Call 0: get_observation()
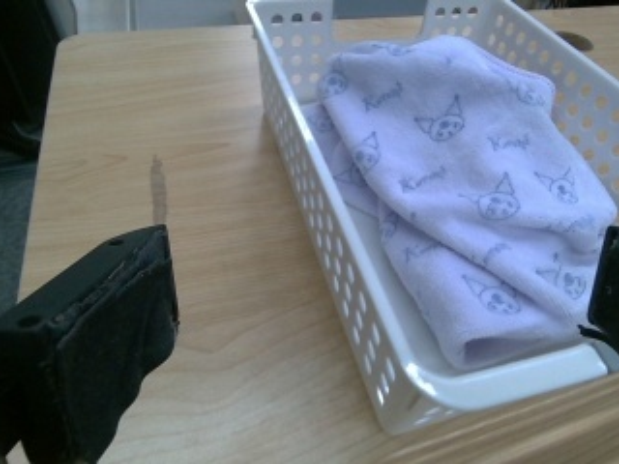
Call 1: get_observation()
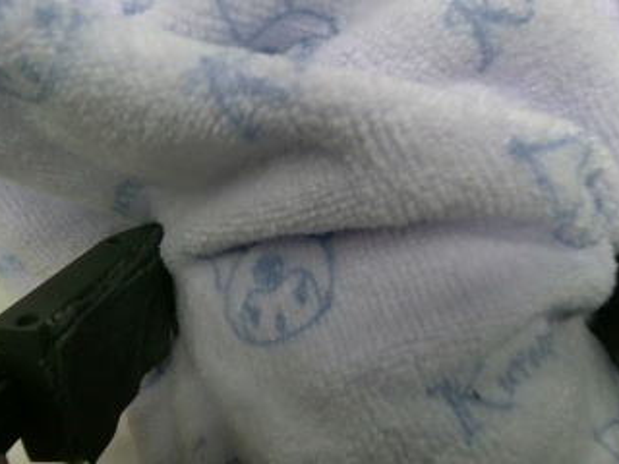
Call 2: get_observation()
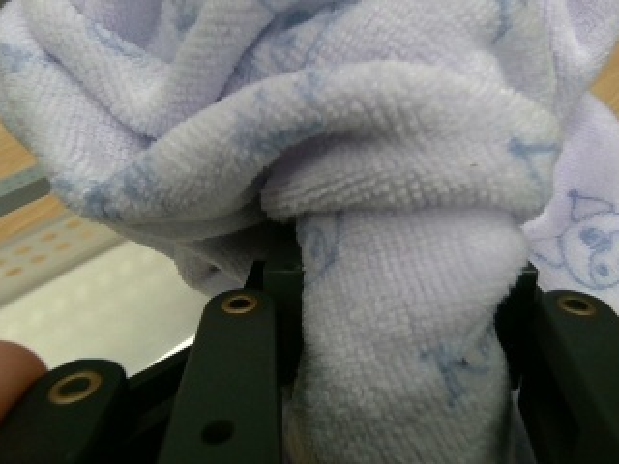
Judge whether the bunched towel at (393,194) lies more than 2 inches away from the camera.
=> Yes
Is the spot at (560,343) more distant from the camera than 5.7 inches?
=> No
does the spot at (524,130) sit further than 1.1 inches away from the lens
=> Yes
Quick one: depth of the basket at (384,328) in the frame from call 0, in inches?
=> Around 5.4 inches
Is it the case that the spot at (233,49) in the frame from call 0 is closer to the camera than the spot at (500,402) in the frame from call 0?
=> No
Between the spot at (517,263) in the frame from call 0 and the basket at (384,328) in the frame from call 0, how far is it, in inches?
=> Around 3.7 inches
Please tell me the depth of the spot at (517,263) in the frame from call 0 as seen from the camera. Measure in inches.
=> Around 7.6 inches
